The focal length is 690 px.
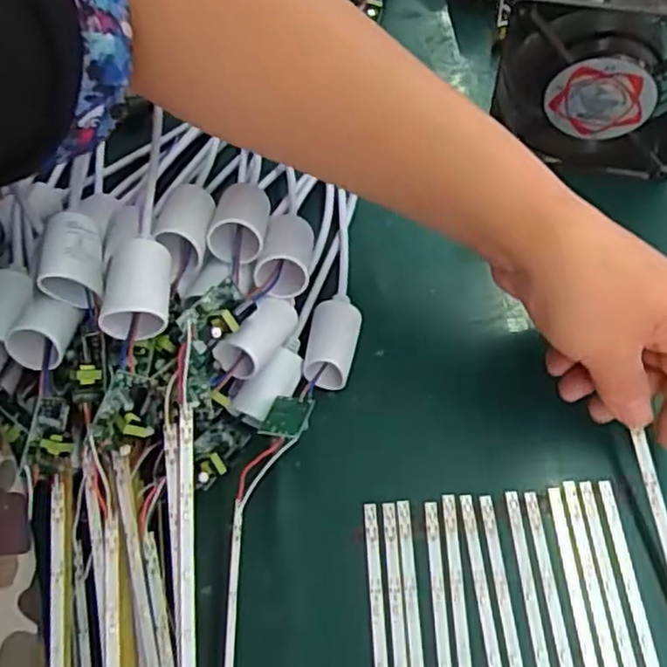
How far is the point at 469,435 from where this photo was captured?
0.375 meters

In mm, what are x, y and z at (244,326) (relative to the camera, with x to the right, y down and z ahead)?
(-44, -3, 342)

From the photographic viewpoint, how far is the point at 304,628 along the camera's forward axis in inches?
13.24

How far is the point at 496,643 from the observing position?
0.328m

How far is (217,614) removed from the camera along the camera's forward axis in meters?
0.344

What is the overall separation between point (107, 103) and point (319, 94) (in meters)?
0.094

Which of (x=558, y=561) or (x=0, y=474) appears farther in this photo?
(x=558, y=561)

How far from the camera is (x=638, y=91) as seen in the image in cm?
38.4

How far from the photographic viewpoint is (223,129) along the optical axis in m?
0.345

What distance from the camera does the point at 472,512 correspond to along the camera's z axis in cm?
35.4

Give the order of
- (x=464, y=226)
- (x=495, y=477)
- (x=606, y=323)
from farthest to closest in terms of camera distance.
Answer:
(x=495, y=477)
(x=464, y=226)
(x=606, y=323)

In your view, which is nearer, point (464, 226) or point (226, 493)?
point (464, 226)

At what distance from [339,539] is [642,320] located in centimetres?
18.1

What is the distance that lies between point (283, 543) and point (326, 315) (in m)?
0.123

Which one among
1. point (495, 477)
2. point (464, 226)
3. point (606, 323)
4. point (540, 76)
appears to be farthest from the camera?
point (540, 76)

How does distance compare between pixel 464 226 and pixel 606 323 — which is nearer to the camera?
pixel 606 323

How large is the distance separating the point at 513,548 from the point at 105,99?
0.949 ft

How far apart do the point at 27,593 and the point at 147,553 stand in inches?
2.07

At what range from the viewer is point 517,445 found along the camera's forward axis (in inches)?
14.57

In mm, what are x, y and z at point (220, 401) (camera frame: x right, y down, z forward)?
(-59, 35, 356)

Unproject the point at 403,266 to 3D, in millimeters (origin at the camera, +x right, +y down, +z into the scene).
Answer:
(44, -42, 427)

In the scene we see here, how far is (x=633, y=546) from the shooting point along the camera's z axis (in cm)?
34.4

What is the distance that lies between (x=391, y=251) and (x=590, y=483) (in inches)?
6.99
